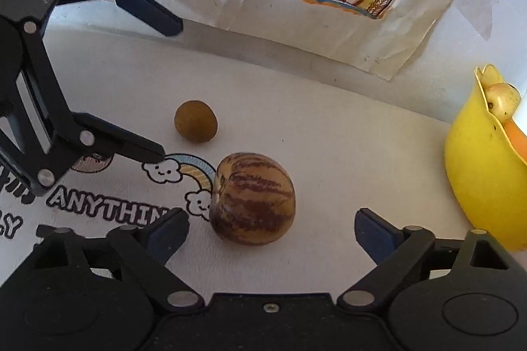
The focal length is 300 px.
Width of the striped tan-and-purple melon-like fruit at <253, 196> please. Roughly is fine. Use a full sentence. The span of the striped tan-and-purple melon-like fruit at <253, 196> from edge to edge is 42 millimeters.
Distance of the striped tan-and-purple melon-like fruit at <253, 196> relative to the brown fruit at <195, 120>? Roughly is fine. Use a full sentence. The estimated distance from the striped tan-and-purple melon-like fruit at <253, 196> to the brown fruit at <195, 120> is 74 millimeters.
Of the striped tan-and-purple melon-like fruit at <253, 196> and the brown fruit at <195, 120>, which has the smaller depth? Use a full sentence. From the camera's viewpoint, the closer of the striped tan-and-purple melon-like fruit at <253, 196> and the brown fruit at <195, 120> is the striped tan-and-purple melon-like fruit.
